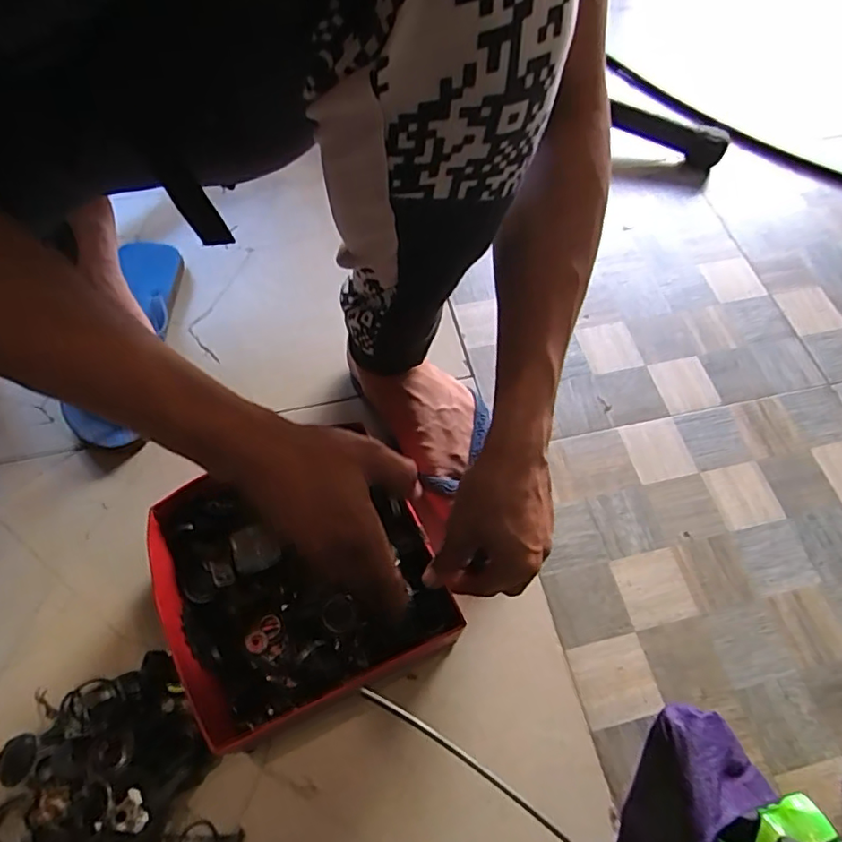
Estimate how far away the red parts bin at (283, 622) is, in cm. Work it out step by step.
Opposite edges: (168, 650), (417, 524)
True span: about 23.8 cm
Span in the image = sqrt((417 - 168)^2 + (650 - 524)^2) = 279 px
Focal length: about 560 px
Depth = focal length * true span / span in the image = 560 * 23.8 / 279 = 47.8 cm
